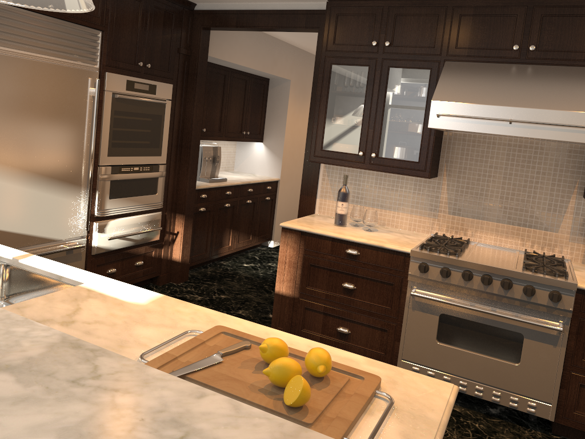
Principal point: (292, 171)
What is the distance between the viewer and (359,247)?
131 inches

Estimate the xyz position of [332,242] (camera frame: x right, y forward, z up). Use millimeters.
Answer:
(272, 3407, -474)

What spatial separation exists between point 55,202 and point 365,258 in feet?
7.13

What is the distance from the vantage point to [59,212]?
3562 mm

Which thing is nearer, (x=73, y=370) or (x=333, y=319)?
(x=73, y=370)

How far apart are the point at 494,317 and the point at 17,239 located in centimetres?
303

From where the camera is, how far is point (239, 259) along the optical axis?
581 cm

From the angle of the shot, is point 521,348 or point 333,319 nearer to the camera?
point 521,348

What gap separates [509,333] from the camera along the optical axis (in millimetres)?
2941

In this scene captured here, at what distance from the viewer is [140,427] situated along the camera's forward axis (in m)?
0.79

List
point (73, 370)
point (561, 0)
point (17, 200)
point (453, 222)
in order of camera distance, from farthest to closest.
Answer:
point (453, 222)
point (17, 200)
point (561, 0)
point (73, 370)

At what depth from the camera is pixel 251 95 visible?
6159 millimetres

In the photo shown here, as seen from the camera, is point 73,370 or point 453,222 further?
point 453,222

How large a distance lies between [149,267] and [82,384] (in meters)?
3.76

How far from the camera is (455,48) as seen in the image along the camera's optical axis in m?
3.31

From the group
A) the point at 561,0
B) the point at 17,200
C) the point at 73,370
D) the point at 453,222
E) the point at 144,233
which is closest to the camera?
the point at 73,370

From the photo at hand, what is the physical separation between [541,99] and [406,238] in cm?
123

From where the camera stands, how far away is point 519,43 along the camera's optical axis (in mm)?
3144

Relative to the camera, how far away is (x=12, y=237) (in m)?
3.26

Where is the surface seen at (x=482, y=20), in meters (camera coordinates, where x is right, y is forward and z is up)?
(1.22, 3.24, 0.97)

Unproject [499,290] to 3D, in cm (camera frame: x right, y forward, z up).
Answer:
(119, 291, -68)

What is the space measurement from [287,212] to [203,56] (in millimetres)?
2822

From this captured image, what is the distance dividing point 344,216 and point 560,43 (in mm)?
1764
